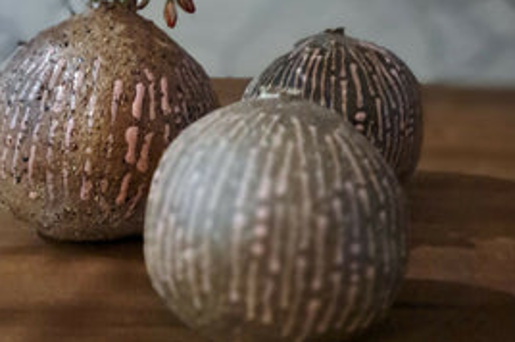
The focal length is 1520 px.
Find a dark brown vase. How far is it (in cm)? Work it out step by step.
Pixel: (89, 122)
Opposite edges: (22, 219), (154, 25)
Size in pixels = √((154 − 22)² + (219 − 25)²) = 235 px
Actual size ≈ 7.6 cm
Distance = focal length × actual size / size in pixels = 1520 × 7.6 / 235 = 49.2 cm
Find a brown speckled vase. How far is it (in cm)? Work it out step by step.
Pixel: (275, 229)
Opposite edges: (158, 168), (396, 291)
Size in pixels = √((396 − 158)² + (291 − 168)²) = 268 px
Actual size ≈ 7.3 cm
Distance = focal length × actual size / size in pixels = 1520 × 7.3 / 268 = 41.4 cm
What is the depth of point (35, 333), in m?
0.446
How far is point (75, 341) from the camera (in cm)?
44.1
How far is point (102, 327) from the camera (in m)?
0.450
